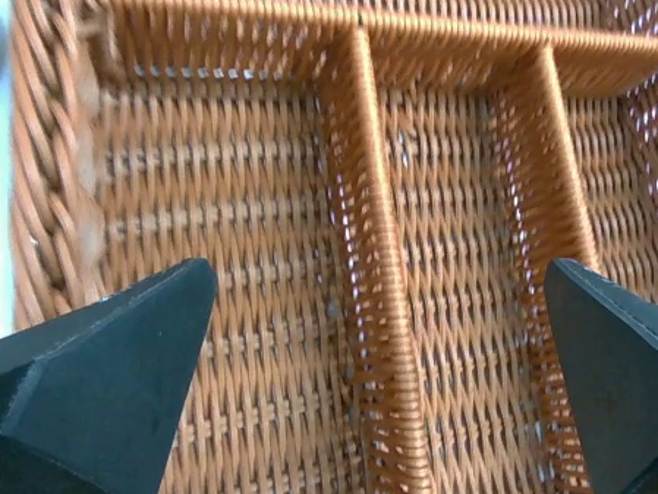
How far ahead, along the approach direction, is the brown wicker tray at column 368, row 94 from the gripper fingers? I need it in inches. 3.0 in
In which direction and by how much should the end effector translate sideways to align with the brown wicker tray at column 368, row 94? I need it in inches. Left 0.2 in
